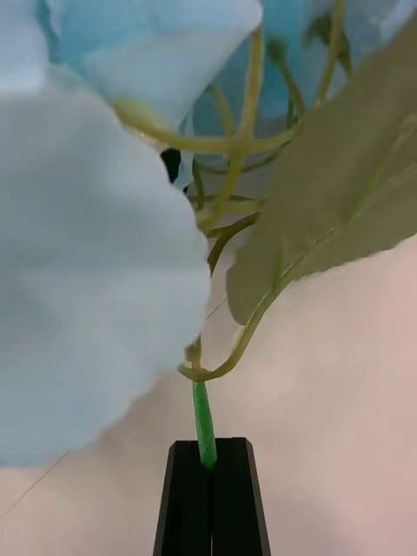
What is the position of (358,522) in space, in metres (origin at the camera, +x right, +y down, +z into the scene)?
(0.061, 0.096, 0.133)

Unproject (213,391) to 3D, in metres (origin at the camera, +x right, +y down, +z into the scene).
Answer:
(0.004, 0.043, 0.130)

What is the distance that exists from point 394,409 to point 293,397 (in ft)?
0.125

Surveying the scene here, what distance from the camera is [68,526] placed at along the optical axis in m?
0.141

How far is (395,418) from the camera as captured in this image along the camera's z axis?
0.127 m

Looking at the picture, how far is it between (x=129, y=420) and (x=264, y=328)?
6.4 cm

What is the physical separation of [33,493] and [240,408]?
94 millimetres

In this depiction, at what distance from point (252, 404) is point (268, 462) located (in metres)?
0.025

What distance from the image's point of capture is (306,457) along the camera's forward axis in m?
0.131

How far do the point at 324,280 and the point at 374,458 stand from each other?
0.072m

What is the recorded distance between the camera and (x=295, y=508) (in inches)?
5.27

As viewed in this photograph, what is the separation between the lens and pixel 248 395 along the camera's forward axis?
0.129m

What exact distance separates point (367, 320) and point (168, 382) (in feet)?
0.253

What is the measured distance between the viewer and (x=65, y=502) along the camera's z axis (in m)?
0.140

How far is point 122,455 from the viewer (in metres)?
0.136

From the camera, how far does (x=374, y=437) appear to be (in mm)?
128

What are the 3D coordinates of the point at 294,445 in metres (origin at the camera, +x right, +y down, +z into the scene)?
(0.035, 0.064, 0.131)

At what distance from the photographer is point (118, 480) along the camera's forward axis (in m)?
0.137
